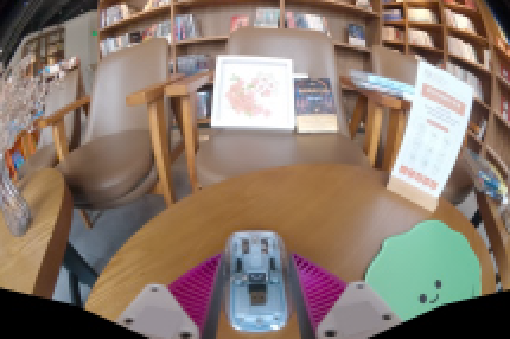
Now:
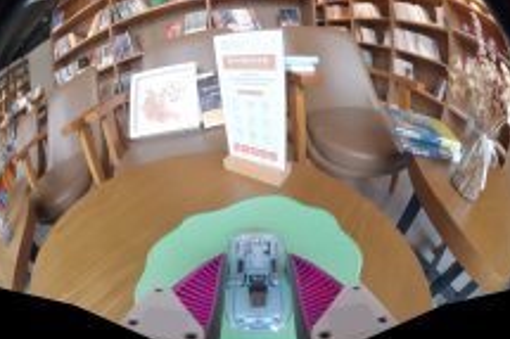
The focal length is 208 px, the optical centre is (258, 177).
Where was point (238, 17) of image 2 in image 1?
[311, 23]
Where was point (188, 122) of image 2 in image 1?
[280, 121]
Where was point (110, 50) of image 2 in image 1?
[168, 29]
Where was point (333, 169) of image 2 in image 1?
hidden
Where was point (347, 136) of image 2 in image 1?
hidden
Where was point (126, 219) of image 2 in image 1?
[302, 238]
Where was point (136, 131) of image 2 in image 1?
[218, 119]
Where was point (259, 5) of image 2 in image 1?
[329, 15]
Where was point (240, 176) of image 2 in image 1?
[403, 198]
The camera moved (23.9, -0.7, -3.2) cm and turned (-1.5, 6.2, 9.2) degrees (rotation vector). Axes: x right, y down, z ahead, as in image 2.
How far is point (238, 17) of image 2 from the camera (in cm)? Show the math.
Match in image 1: (311, 23)
Lens distortion: too large to triangulate
Estimated depth ≈ 130.0 cm
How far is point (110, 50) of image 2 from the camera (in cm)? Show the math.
Match in image 1: (168, 29)
Lens distortion: too large to triangulate
Estimated depth ≈ 121.2 cm
